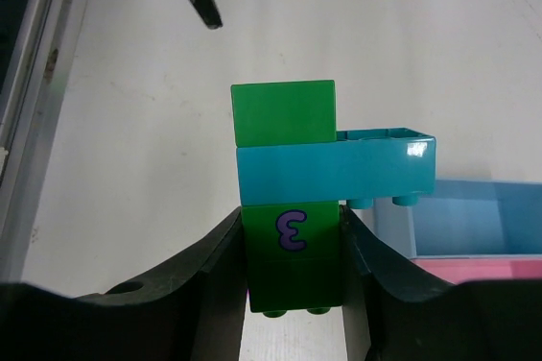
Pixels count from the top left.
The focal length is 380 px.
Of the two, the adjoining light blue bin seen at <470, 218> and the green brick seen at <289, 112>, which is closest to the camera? The green brick.
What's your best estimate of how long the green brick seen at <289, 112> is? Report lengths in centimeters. 3.2 cm.
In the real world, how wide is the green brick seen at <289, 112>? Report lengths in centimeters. 1.9 cm.
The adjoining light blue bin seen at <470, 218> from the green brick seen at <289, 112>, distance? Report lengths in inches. 14.5 in.
